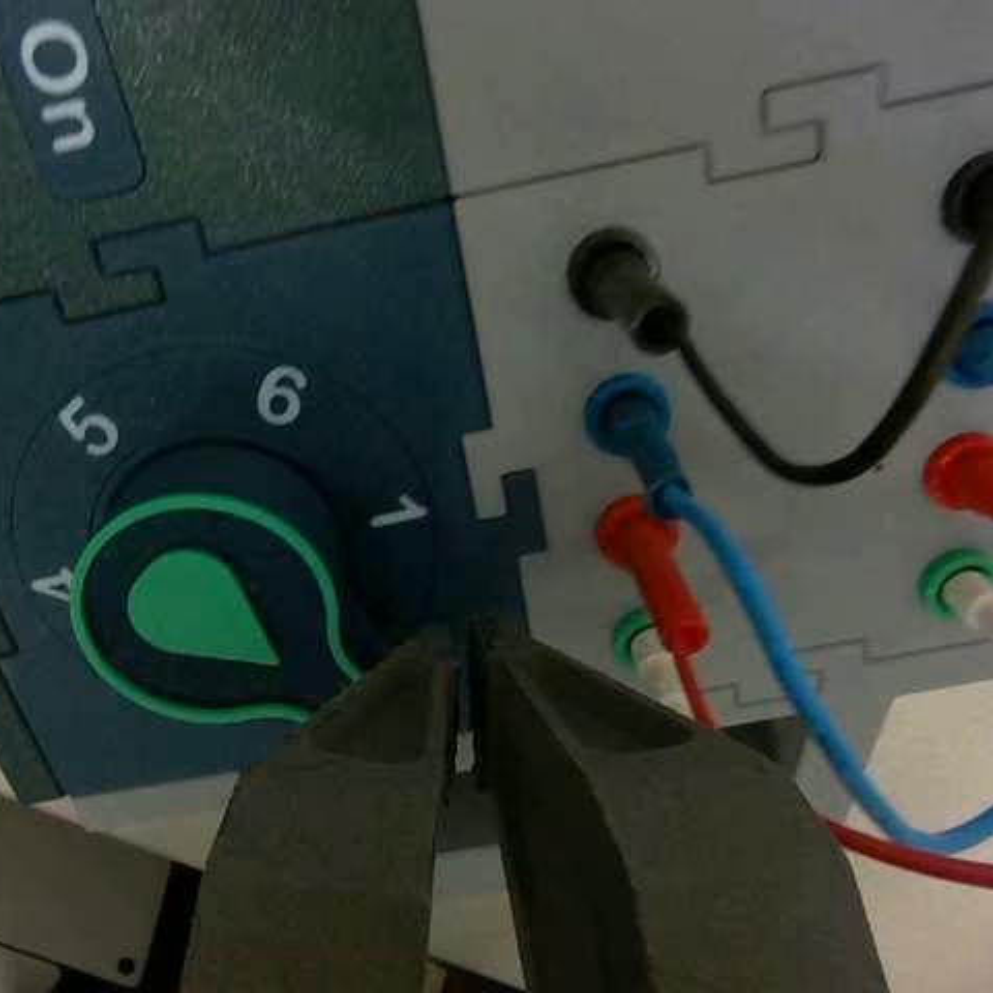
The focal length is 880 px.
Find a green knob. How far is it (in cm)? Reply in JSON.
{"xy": [201, 611], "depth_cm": 13.5}
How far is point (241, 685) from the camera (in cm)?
14.6
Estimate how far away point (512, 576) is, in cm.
15.9
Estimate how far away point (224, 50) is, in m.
0.121
